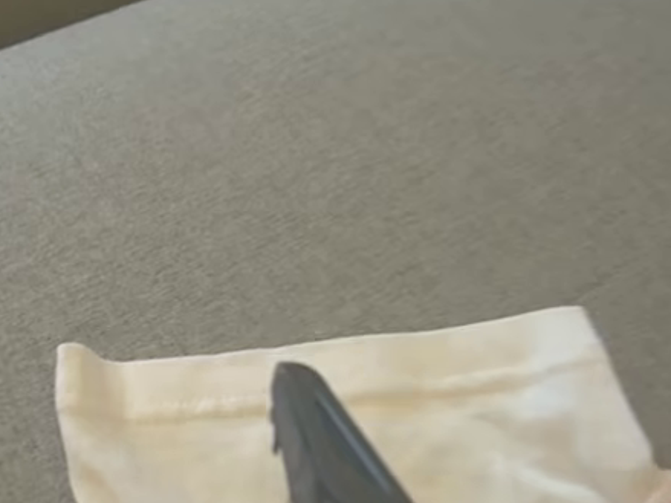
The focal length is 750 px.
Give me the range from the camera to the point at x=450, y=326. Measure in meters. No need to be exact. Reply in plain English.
The camera sees the point at x=450, y=326 at a depth of 0.20 meters.
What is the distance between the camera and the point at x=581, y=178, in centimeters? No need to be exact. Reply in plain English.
The camera is separated from the point at x=581, y=178 by 25 centimeters.
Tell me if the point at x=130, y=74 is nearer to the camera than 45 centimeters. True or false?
True.
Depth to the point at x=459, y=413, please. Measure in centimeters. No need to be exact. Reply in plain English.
In this image, the depth of the point at x=459, y=413 is roughly 19 centimeters.
